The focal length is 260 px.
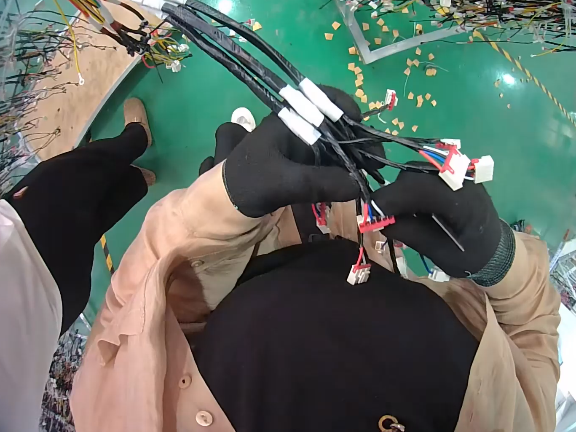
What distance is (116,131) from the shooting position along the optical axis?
96.3 centimetres

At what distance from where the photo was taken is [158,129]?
39.80 inches

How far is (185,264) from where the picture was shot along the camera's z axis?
0.690ft

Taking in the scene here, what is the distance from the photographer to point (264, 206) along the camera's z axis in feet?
0.554

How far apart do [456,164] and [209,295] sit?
219 mm

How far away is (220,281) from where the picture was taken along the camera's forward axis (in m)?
0.228

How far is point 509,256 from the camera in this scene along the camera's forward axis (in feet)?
0.450

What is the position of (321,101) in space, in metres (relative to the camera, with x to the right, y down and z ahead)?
(0.021, -0.075, 0.158)

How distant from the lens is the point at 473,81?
1167 mm

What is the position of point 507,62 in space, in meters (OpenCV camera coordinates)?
(1.561, -1.122, 1.112)

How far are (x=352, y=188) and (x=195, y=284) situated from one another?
0.518ft

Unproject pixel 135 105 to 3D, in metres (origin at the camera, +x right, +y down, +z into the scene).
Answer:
(-0.706, -0.486, 0.952)

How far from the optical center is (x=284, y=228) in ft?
0.977

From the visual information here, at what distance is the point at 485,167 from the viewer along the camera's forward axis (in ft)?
0.414
